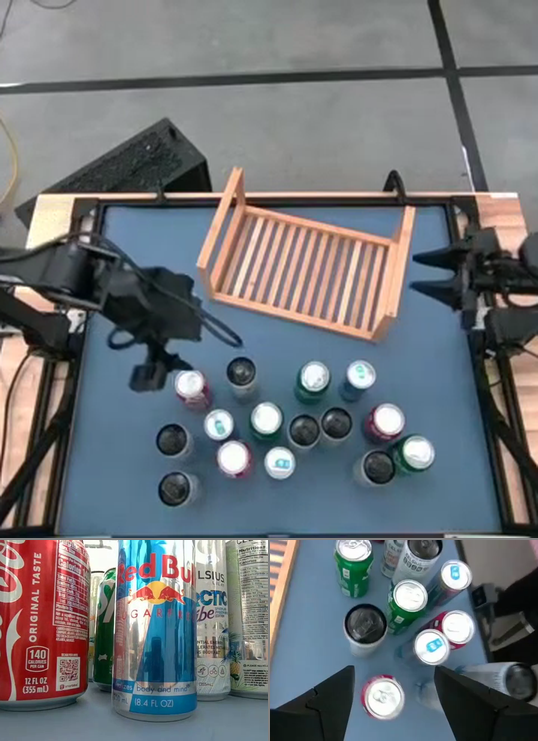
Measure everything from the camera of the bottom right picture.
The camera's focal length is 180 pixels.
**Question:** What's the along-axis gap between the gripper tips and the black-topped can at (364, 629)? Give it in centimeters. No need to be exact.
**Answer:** 13 centimeters

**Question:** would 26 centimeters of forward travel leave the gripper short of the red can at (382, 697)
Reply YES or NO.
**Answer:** NO

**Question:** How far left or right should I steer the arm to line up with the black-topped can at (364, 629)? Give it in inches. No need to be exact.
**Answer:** left by 1 inch

